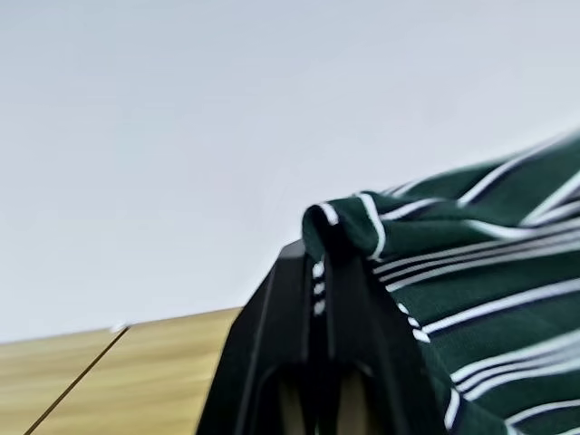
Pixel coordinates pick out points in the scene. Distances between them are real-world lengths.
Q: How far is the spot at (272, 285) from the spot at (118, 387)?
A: I'd say 0.483 m.
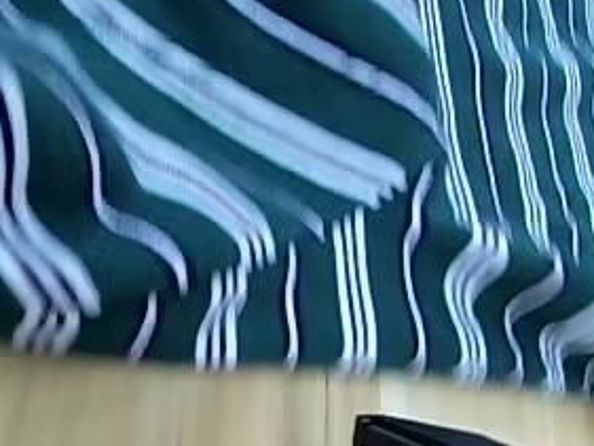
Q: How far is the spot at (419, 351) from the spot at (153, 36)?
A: I'd say 0.098 m.
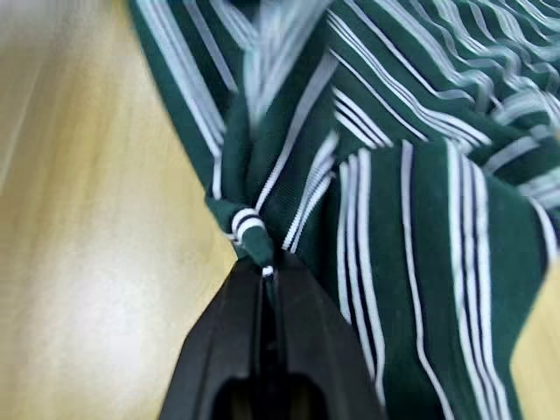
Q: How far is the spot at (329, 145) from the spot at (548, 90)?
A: I'd say 0.201 m.
